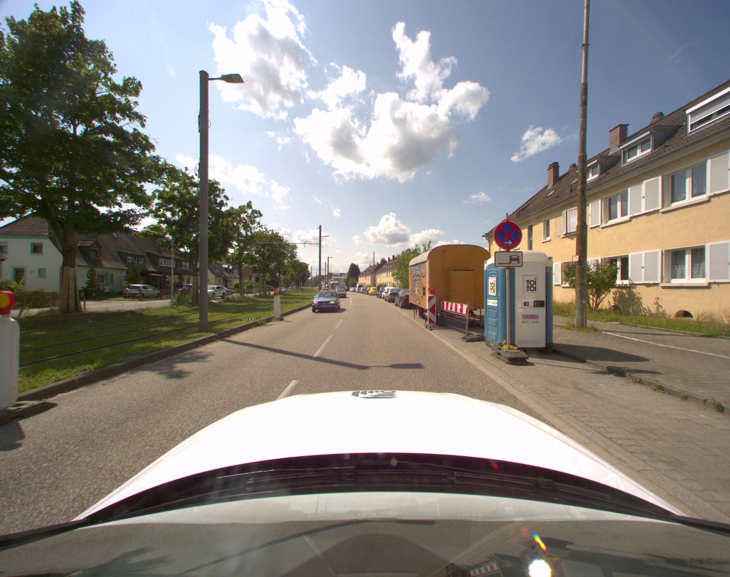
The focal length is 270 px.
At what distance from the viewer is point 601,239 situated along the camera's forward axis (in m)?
13.5

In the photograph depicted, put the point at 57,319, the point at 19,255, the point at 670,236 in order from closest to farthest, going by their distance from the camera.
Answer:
the point at 670,236 < the point at 57,319 < the point at 19,255

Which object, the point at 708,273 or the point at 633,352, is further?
the point at 708,273

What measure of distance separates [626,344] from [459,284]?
469cm

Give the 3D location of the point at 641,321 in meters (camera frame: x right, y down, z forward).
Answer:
(9.20, 1.17, 9.25)

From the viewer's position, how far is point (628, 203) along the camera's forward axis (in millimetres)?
11972

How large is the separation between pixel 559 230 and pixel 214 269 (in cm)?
5835

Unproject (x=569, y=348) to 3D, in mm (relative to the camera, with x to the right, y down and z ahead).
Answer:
(4448, 1353, 6084)

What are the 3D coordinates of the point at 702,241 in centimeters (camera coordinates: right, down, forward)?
(1153, -157, 948)

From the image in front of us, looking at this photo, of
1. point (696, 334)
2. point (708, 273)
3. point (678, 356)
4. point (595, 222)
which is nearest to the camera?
point (678, 356)

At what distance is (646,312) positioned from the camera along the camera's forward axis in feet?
37.4

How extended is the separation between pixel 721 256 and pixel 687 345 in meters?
5.53

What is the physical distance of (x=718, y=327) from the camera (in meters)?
7.43

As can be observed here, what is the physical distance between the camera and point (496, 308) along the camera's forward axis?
6.32m

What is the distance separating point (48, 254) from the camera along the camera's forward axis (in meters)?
26.5

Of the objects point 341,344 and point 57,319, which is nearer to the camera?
point 341,344

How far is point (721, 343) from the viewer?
20.8 feet

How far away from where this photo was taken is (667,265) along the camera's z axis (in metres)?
10.7

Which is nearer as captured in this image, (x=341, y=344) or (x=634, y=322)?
(x=341, y=344)

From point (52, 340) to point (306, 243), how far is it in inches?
1195

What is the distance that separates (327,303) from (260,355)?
1160cm

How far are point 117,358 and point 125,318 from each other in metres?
10.5

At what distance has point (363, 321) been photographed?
39.7 ft
